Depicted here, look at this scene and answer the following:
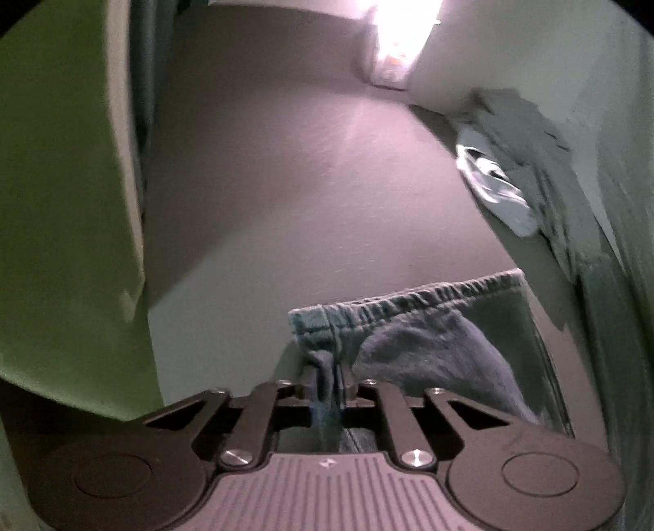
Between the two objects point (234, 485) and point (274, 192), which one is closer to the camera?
point (234, 485)

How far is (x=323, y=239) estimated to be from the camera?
0.784ft

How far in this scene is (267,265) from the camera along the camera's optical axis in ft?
0.711

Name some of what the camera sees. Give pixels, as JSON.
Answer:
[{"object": "jeans", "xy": [409, 334]}, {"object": "green curtain", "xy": [61, 183]}]

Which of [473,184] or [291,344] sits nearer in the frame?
[291,344]

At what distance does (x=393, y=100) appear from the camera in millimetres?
374

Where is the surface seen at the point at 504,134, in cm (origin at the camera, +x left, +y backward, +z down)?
(-23.7, -32.0, -19.6)

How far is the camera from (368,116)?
1.111 feet

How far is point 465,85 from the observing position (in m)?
0.355

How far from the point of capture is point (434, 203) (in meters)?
0.293

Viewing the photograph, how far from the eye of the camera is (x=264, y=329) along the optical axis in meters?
0.196

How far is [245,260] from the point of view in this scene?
0.215 meters

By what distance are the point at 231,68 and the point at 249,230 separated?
0.279 m

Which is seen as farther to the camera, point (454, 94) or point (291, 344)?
point (454, 94)

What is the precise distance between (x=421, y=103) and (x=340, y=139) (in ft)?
0.615

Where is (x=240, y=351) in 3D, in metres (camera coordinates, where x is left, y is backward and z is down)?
(0.055, -0.185, 0.044)

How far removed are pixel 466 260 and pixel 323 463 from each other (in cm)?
25.9

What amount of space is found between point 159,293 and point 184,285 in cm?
1.9
